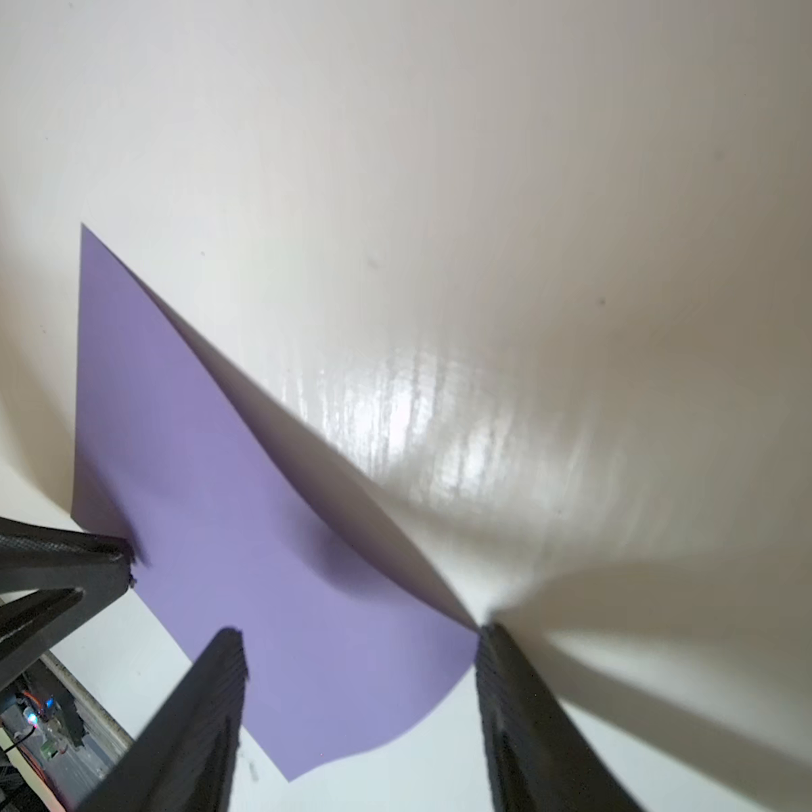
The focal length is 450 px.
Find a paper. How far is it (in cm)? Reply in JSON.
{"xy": [356, 658], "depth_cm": 12.2}
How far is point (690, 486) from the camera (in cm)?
6.4
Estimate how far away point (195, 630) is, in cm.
17.6
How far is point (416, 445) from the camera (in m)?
0.086
